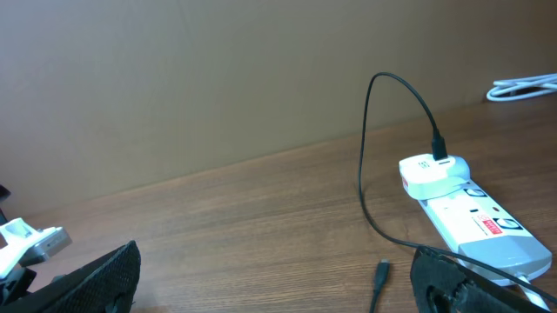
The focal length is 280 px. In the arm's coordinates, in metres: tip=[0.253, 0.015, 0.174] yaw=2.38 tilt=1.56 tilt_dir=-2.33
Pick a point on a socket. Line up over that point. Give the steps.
Socket: pixel (474, 213)
Where the gripper would land: below the picture
Gap right in the picture ≈ 0.162 m
Gap up in the picture ≈ 0.164 m
Picture right, in the arm's axes = (cos(yaw), sin(yaw)) = (cos(2.38), sin(2.38)) = (-0.724, 0.690)
Picture up, in the arm's axes = (-sin(yaw), cos(yaw)) = (-0.690, -0.724)
Move = gap right × picture right + gap up × picture up = 0.162 × (-0.724, 0.690) + 0.164 × (-0.690, -0.724) = (-0.230, -0.007) m
New position = tip + move = (0.253, 0.015) + (-0.230, -0.007) = (0.023, 0.008) m
Distance to move = √((-0.230)² + (-0.007)²) = 0.230 m
Already lined up (within 0.02 m)? 0.230 ≥ 0.02, so no
